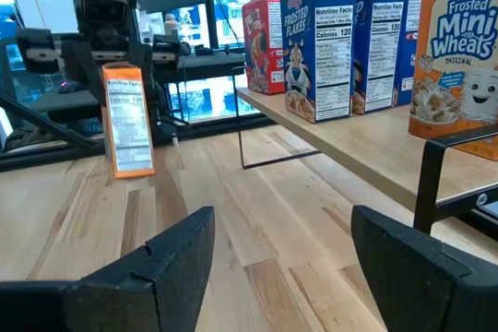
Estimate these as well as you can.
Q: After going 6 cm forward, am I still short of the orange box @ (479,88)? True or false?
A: true
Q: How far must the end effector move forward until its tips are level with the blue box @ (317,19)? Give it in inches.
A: Approx. 7.2 in.
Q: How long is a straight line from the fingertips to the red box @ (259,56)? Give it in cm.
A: The red box @ (259,56) is 36.5 cm away.
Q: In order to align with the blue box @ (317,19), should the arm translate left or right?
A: That's right.
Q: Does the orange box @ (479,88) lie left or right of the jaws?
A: I'd say right.
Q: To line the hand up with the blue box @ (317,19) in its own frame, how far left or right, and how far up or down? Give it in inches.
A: To line the gripper up with the blue box @ (317,19) in its own frame, it should move 1.6 in to the right and 3.3 in up.
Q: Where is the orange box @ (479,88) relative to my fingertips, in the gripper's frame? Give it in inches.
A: The gripper should go 5.0 in to the right, 1.4 in up and 3.8 in forward.
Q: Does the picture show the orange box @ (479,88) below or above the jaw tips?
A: The orange box @ (479,88) appears above the jaw tips in the picture.
